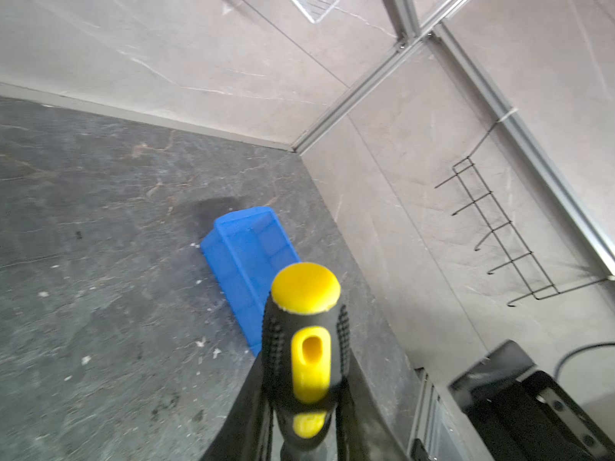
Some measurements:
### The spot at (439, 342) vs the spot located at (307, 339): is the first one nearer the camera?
no

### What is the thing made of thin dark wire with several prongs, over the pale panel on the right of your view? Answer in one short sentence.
It is a wire rack.

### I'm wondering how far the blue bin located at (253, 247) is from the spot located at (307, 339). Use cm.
41.9 cm

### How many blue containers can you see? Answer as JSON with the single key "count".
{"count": 1}

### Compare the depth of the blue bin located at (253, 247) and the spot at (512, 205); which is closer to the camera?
the blue bin located at (253, 247)

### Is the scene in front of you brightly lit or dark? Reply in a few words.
Brightly lit

